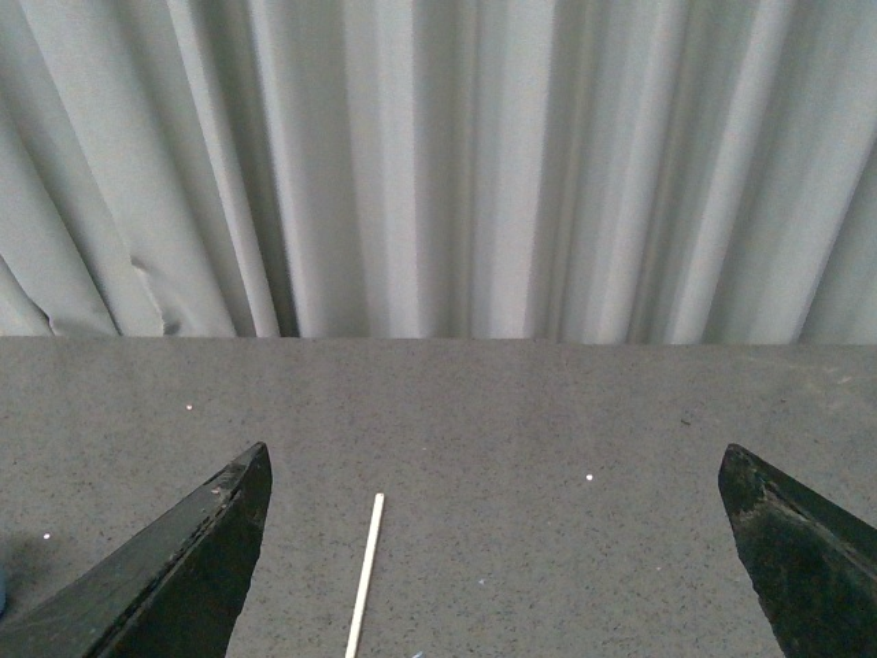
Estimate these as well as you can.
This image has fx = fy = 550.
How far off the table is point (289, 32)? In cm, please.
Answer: About 34.2cm.
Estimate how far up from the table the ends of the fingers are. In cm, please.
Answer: About 28.6cm.
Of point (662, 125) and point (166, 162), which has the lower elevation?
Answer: Point (166, 162).
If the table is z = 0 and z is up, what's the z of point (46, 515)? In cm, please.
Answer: About 0.0cm.
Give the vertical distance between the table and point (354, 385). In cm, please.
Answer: About 0.0cm.
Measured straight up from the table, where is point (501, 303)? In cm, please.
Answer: About 3.8cm.
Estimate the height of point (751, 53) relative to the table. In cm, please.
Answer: About 32.3cm.
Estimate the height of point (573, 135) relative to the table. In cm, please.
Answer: About 23.9cm.
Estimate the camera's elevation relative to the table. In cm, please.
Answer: About 35.6cm.
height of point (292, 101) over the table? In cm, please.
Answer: About 28.0cm.
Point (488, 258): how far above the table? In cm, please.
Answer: About 9.1cm.
